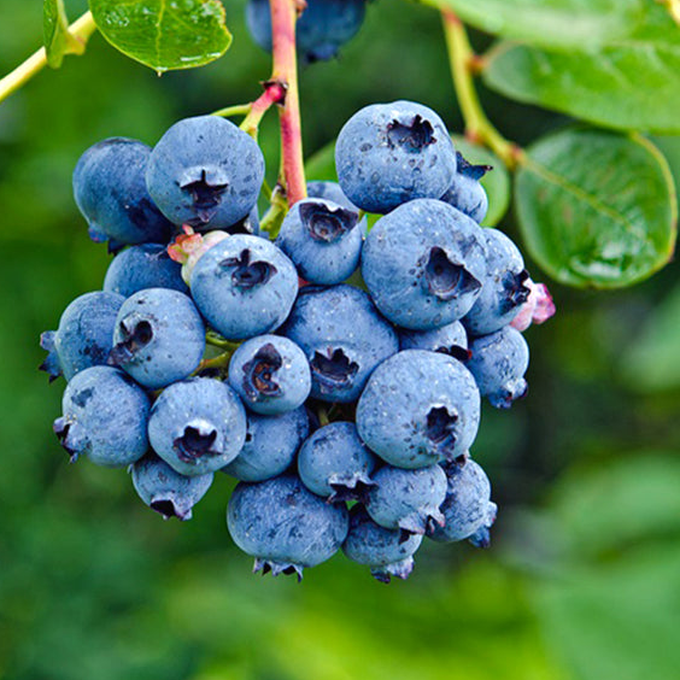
> From this vantage point, how far off is the berry stem @ (x=282, y=29)? Measure in millimetres.
217
> Please tell me the depth of the blueberry @ (x=425, y=264) as seen from the camera. Measure in millimetres.
191
> Estimate the real-world distance between the blueberry @ (x=425, y=264) and the berry stem @ (x=282, y=29). Measure in millimetres.
45
> Checking: how far is the surface at (x=250, y=359) from the surface at (x=470, y=490)? Measure in millimetres.
37
> Find the distance between the surface at (x=250, y=359) and the camera. Measure in millimetres.
192
> Roughly how far is the surface at (x=455, y=441) from the surface at (x=138, y=453) in the actual scene? Measure in millimetres.
41
> Please report the distance between the lens and the surface at (x=470, y=490). Measure in millimetres.
205
> What's the camera's distance to the surface at (x=138, y=453)? Measure in millimetres.
201
